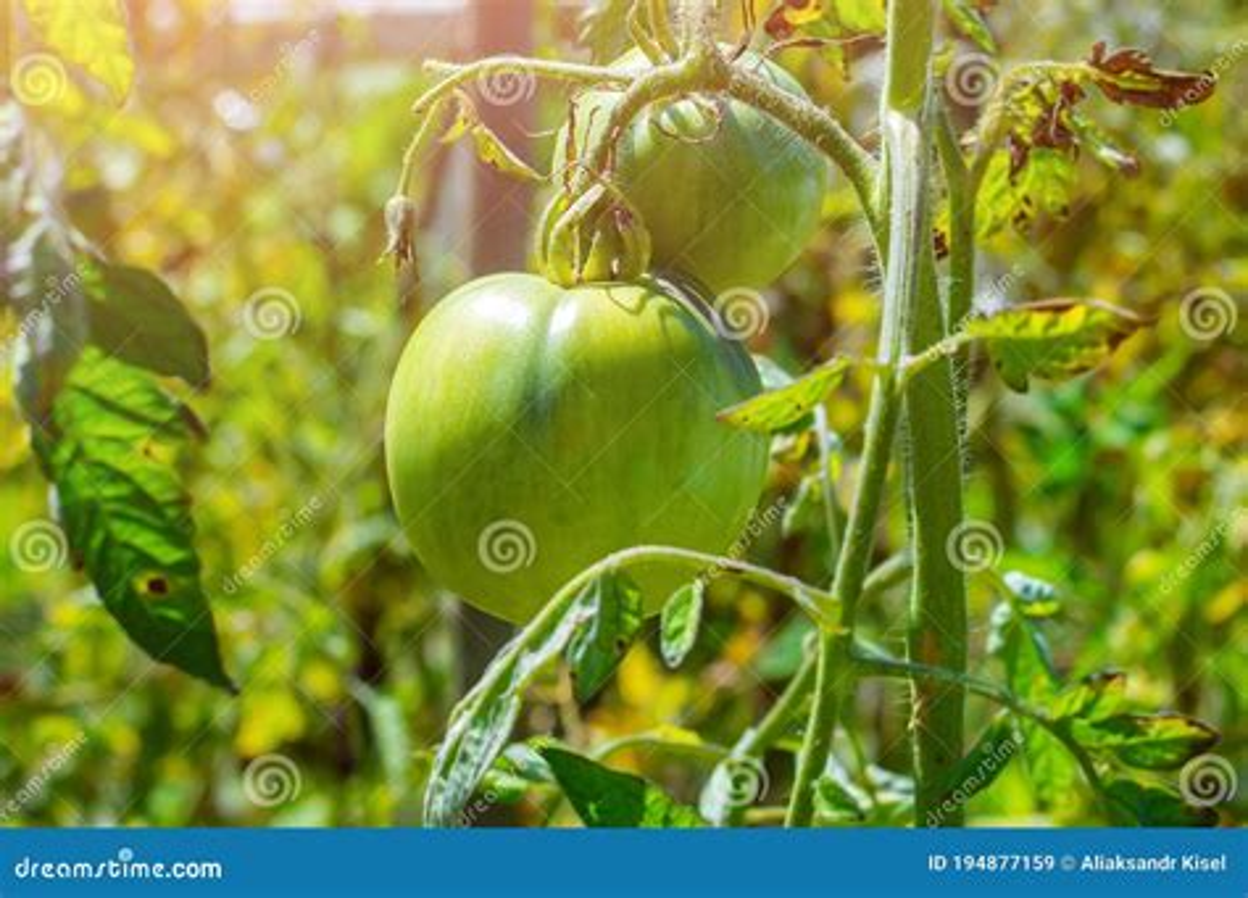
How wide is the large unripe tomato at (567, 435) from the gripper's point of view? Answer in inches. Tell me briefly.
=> 3.2 in
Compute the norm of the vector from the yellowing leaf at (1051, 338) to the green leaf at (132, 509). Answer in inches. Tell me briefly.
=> About 7.9 in, straight-line.
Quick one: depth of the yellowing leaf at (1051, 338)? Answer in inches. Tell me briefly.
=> Estimated at 22.3 in.
